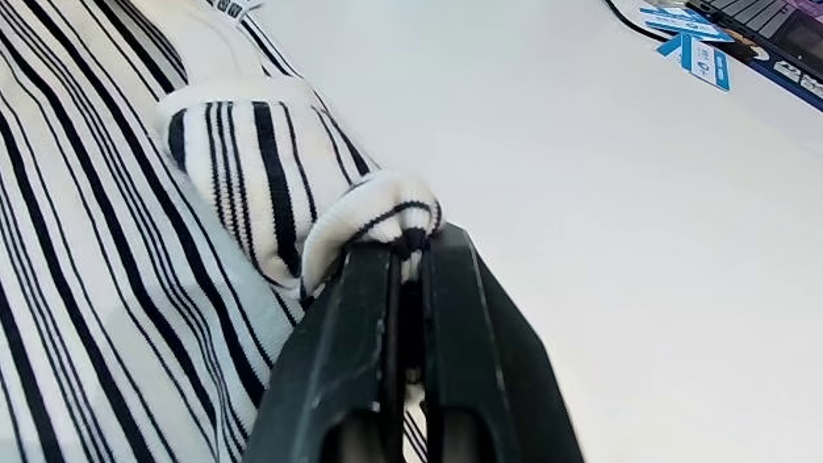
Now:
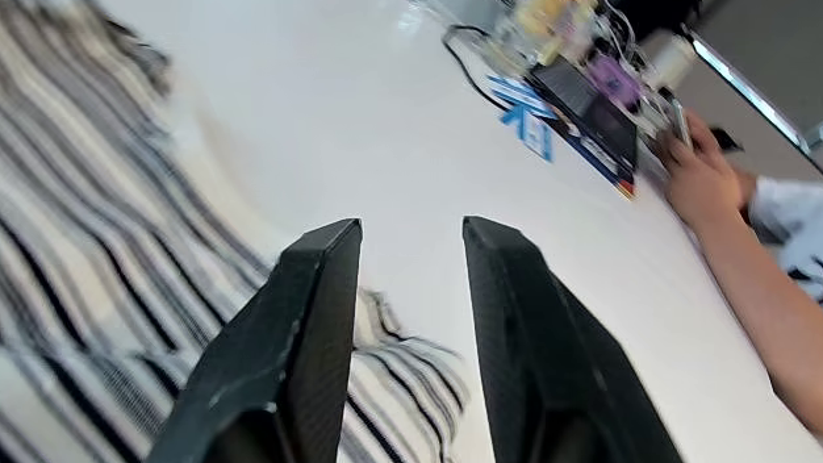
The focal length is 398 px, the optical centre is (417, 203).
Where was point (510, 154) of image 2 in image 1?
[671, 85]
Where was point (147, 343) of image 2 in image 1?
moved
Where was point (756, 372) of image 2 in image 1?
out of view
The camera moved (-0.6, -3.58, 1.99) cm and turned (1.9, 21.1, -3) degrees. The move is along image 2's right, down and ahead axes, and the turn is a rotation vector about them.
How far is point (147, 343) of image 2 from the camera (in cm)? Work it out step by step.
Same point in image 1: it moved, so can't triangulate
Estimated depth ≈ 13.8 cm
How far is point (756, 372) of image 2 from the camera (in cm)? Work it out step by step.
Same point in image 1: out of view, so can't triangulate
Estimated depth ≈ 40.7 cm
